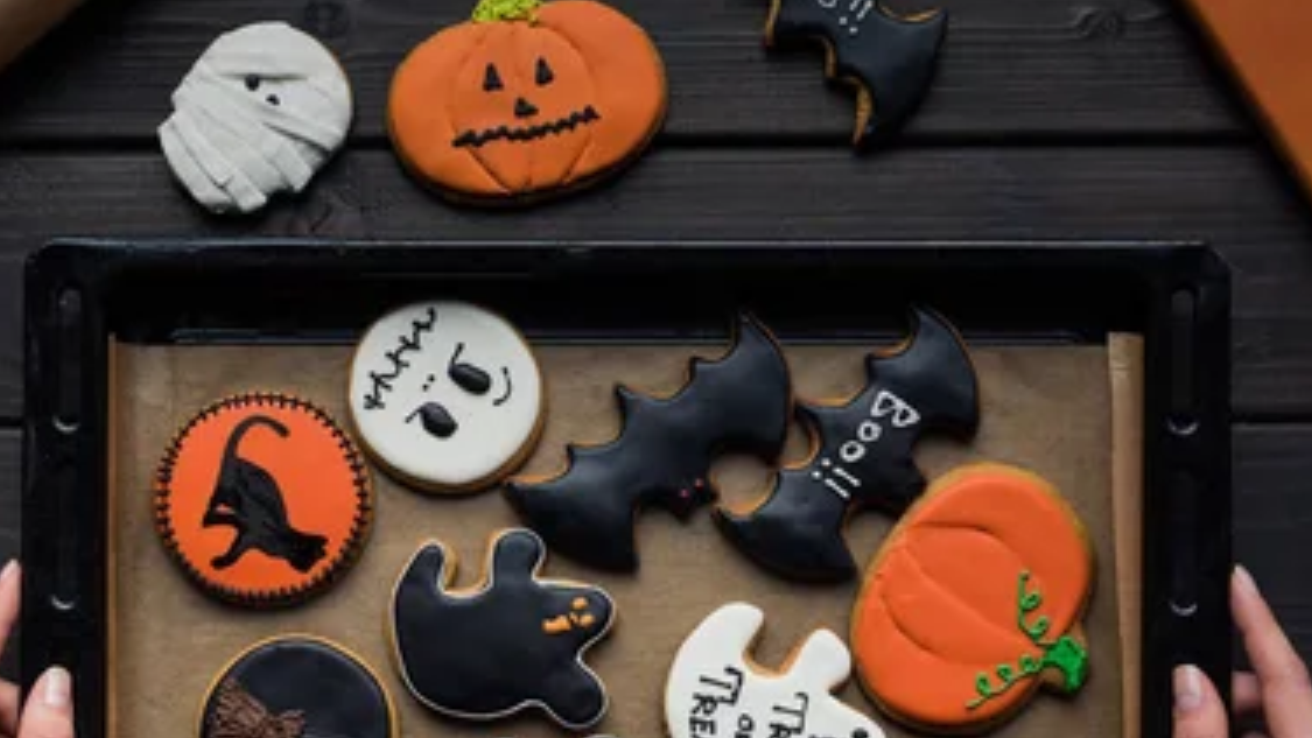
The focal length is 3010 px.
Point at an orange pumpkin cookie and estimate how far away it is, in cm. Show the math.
Pixel: (526, 99)
Opposite edges: (390, 127), (666, 68)
Apparent span = √((666 − 390)² + (127 − 68)²) = 282 px
True span ≈ 9.9 cm
Distance from the camera = focal length × true span / apparent span = 3010 × 9.9 / 282 = 105.7 cm
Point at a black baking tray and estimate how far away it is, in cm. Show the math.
Pixel: (614, 306)
Opposite edges: (26, 673), (1222, 652)
Apparent span = √((1222 − 26)² + (673 − 652)²) = 1196 px
True span ≈ 41.1 cm
Distance from the camera = focal length × true span / apparent span = 3010 × 41.1 / 1196 = 103.4 cm
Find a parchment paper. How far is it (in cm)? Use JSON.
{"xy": [652, 620], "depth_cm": 104.9}
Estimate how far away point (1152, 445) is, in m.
1.020
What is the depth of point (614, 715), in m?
1.049
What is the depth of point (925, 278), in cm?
103.3
